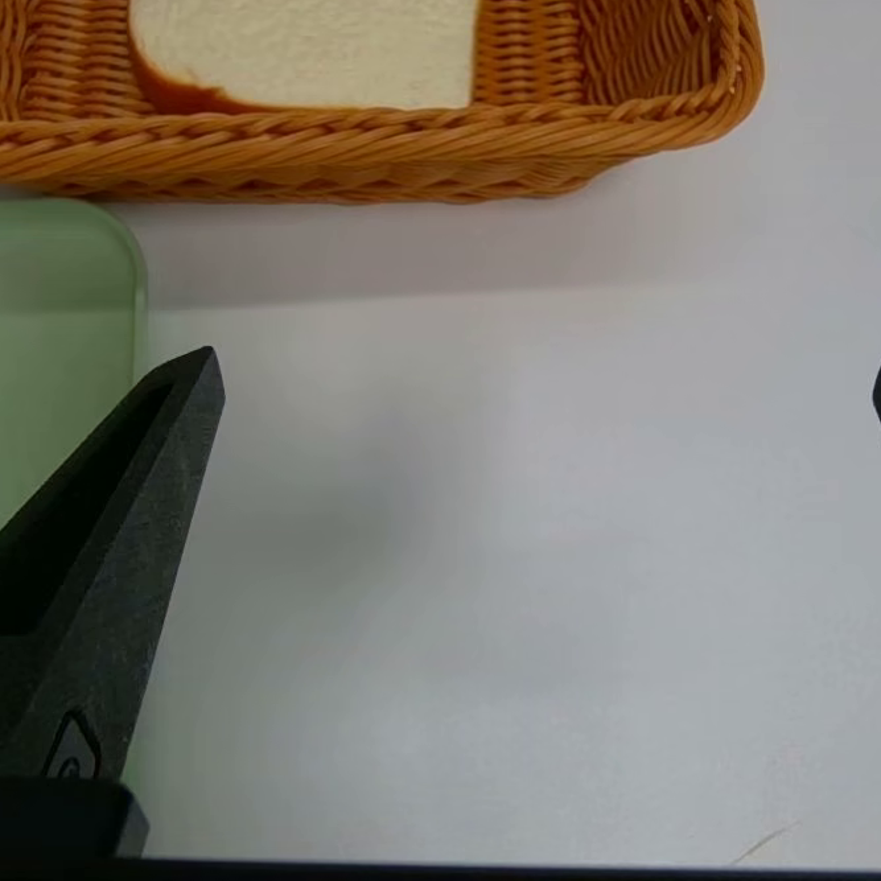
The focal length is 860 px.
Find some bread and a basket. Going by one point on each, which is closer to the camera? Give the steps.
Bread: pixel (312, 16), depth ~ 32.2 cm
Basket: pixel (254, 141), depth ~ 24.8 cm
Depths: 24.8 < 32.2
Closer to the camera: basket
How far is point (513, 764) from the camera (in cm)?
28.3
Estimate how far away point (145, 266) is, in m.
0.33
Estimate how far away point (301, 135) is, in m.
0.25
